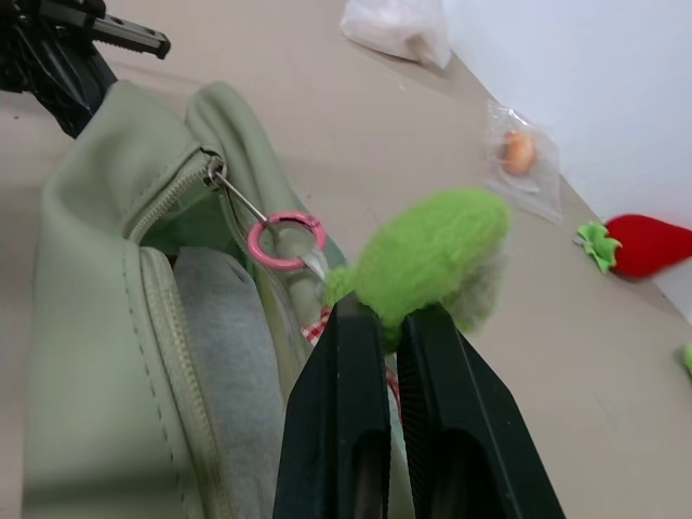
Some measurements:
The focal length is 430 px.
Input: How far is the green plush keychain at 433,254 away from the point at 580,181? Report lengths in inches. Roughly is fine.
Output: 25 in
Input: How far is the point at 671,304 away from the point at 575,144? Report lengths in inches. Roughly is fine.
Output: 10 in
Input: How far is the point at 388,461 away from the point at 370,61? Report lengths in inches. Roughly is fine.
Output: 25 in
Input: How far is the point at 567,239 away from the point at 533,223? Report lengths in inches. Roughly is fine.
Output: 2 in
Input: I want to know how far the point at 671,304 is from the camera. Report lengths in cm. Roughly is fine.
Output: 55 cm
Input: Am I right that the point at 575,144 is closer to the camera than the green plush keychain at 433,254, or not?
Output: no
